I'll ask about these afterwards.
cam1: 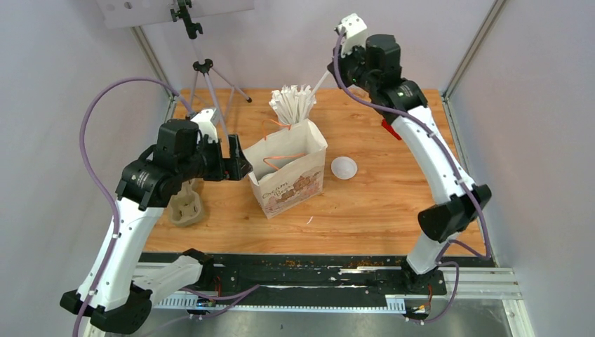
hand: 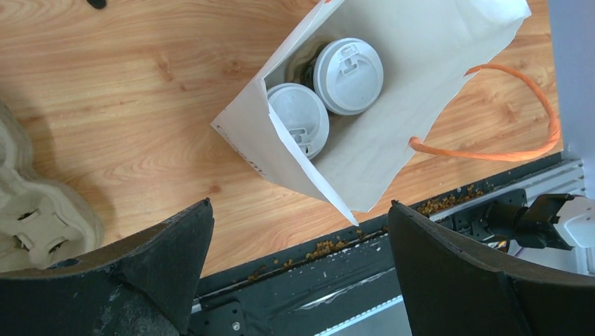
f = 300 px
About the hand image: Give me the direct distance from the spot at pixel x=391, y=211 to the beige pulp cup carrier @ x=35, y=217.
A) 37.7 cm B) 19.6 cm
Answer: A) 37.7 cm
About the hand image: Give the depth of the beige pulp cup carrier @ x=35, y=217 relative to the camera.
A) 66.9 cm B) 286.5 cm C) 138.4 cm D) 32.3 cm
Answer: D) 32.3 cm
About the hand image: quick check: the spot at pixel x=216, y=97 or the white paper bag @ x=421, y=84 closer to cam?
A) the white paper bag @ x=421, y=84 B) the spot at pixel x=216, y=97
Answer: A) the white paper bag @ x=421, y=84
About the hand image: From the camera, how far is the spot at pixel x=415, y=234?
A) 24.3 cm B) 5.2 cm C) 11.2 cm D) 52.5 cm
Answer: C) 11.2 cm
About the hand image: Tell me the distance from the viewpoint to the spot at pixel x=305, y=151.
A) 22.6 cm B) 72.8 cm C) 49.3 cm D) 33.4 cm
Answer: D) 33.4 cm
